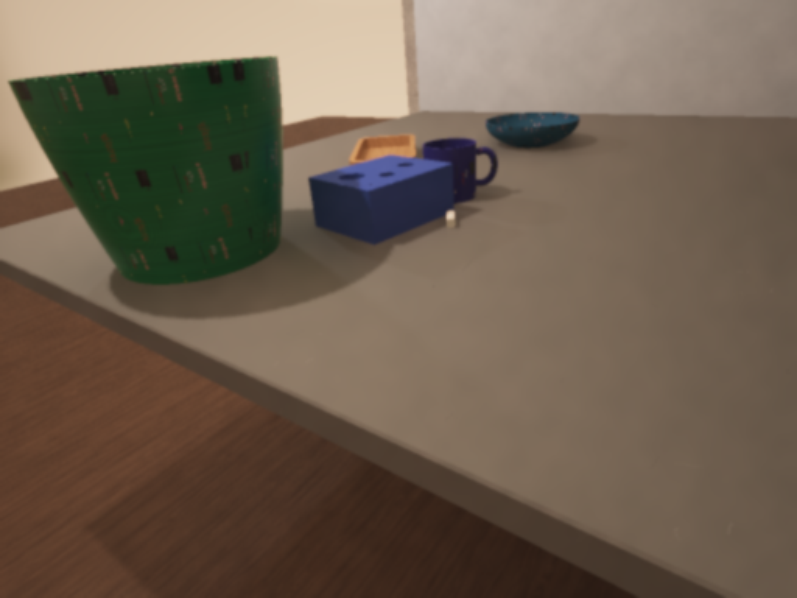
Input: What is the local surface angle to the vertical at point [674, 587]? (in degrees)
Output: 0
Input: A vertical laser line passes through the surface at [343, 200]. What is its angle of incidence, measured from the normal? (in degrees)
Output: 90
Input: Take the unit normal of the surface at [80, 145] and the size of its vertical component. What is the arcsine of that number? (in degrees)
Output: 7
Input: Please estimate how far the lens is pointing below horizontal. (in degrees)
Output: 27
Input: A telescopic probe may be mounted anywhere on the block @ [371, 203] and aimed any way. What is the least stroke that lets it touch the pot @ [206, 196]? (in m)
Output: 0.035
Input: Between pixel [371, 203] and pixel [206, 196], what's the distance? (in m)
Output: 0.171
